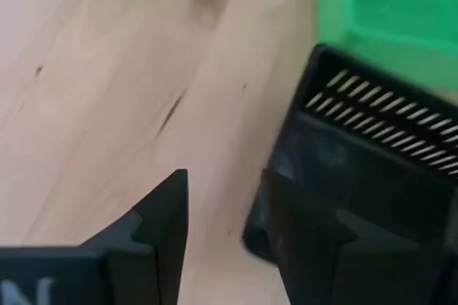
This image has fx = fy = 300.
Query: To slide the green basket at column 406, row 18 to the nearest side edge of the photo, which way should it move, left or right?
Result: right
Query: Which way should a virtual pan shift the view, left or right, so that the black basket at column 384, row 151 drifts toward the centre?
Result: right
